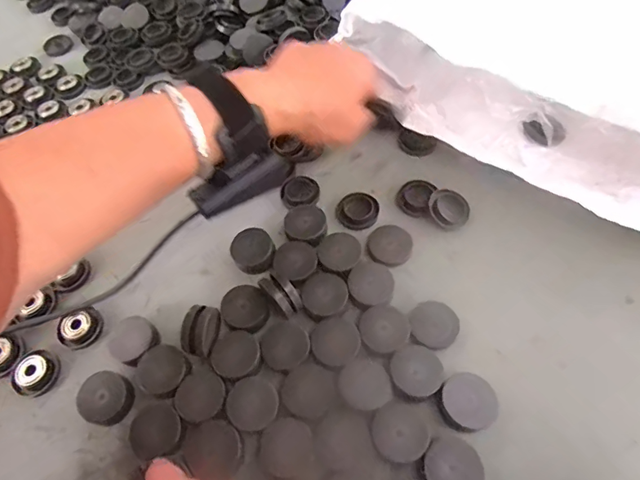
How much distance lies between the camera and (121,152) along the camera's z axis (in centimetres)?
21.5

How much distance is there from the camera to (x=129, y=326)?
1.047 ft

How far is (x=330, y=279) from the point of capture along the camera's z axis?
12.77 inches

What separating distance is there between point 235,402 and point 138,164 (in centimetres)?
15.9

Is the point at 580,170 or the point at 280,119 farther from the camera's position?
the point at 580,170

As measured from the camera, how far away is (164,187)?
0.259 m

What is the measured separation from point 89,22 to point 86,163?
0.415m

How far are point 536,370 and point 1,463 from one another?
36.1 cm

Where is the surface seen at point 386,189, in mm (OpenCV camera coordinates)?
(55, -43, 375)

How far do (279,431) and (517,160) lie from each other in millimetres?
273

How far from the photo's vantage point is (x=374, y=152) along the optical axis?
15.55 inches

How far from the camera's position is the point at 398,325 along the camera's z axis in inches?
11.89

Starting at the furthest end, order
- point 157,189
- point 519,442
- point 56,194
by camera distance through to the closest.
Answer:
point 519,442
point 157,189
point 56,194

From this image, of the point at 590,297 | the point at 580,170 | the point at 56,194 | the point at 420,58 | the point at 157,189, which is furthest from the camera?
the point at 420,58

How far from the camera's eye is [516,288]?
33.0cm

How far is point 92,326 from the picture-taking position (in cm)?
32.8

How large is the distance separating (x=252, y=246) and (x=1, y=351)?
199 millimetres

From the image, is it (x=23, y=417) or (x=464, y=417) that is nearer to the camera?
(x=464, y=417)

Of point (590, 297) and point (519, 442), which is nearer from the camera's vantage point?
point (519, 442)

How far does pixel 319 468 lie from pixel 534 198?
241 millimetres

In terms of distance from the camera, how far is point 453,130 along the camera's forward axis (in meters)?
0.377

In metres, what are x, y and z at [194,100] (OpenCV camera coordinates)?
(-0.075, -0.083, 0.264)

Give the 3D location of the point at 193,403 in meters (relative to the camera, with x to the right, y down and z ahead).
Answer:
(-0.082, 0.106, 0.286)
